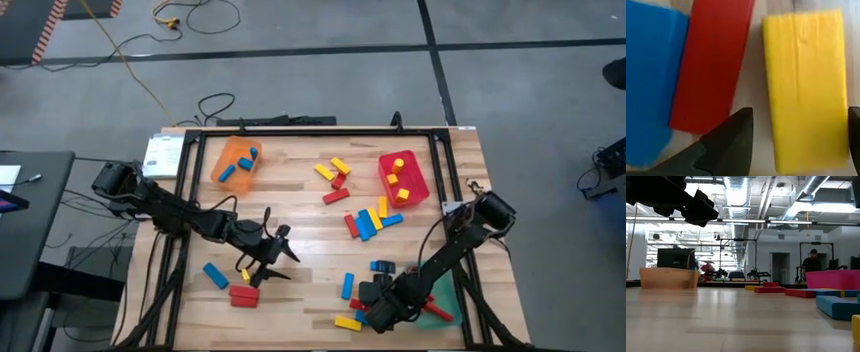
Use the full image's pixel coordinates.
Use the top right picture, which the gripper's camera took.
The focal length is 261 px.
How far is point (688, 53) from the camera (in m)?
0.105
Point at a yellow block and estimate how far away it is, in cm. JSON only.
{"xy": [805, 88], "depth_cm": 9.6}
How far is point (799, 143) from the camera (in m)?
0.098
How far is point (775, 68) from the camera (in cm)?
9.4
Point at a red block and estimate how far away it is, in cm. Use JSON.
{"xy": [714, 40], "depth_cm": 10.6}
